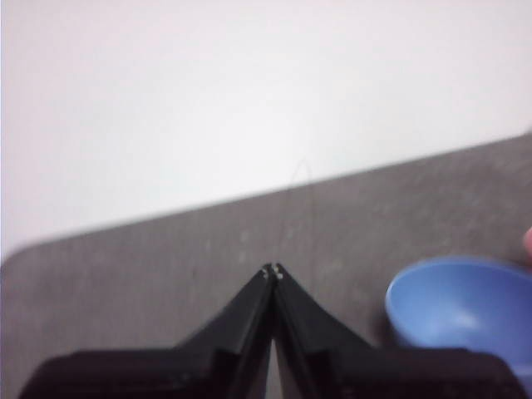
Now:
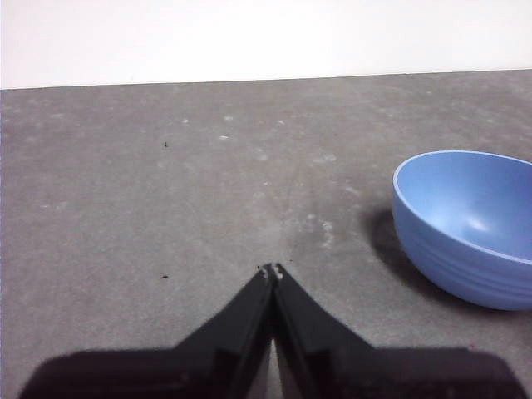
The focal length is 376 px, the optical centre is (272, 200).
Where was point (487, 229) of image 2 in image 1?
[477, 326]
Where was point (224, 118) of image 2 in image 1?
[240, 238]
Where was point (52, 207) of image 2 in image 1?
hidden
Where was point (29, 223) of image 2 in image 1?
hidden
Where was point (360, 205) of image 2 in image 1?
[367, 314]
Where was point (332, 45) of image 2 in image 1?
[324, 152]
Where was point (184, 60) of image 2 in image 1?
[199, 188]
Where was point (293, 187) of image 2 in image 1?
hidden
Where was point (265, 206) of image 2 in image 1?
hidden
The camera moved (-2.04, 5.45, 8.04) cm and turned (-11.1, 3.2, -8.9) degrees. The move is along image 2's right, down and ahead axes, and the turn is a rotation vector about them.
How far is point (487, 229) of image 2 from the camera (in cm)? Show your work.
In image 1: (477, 326)
Lens distortion: small
With the camera's turn undone = (477, 326) rotated by (11.1, -3.2, 8.9) degrees = (427, 273)
Shift in x = 427 − 487 = -60 px
Pixels from centre = 427 − 272 = 155 px
Depth = (focal length × move right − pixels from centre × move ahead) ÷ shift = (376 × (-2.04) − 155 × 8.04) ÷ (-60) = (-767.04 − 1246.2) ÷ (-60) = -2013.24 ÷ (-60) = 33.6 cm
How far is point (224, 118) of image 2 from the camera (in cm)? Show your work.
In image 1: (240, 238)
Lens distortion: small
With the camera's turn undone = (240, 238) rotated by (11.1, -3.2, 8.9) degrees = (219, 158)
Shift in y = 158 − 118 = 40 px
Pixels from centre = 158 − 200 = -42 px
Depth = (focal length × move down − pixels from centre × move ahead) ÷ shift = (376 × 5.45 − (-42) × 8.04) ÷ 40 = (2049.2 − (-337.68)) ÷ 40 = 2386.88 ÷ 40 = 59.7 cm
